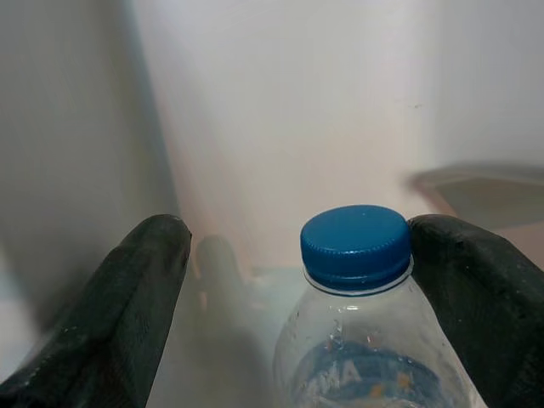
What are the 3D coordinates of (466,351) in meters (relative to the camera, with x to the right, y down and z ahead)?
(0.045, 0.035, 0.080)

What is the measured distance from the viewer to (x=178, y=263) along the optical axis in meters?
0.08

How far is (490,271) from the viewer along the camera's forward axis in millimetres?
63

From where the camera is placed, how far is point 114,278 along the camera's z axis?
0.06 m

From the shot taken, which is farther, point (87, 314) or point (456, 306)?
point (456, 306)

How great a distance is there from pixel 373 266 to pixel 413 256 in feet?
0.05

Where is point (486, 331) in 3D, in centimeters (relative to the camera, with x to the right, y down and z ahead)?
(4.4, 2.7, 7.1)

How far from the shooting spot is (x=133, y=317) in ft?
0.20

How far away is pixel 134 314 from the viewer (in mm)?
62

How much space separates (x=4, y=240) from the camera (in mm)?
64

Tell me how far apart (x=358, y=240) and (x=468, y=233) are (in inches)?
0.91

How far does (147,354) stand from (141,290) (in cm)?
1.4

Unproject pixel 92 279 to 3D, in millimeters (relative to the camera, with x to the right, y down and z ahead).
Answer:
(-34, 15, 66)

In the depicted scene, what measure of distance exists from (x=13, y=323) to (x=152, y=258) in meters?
0.03

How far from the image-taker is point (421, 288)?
9.1 cm

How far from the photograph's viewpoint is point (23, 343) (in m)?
0.07

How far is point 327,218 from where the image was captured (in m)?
0.10

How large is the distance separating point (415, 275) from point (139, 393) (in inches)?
2.83

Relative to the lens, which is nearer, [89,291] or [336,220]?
[89,291]
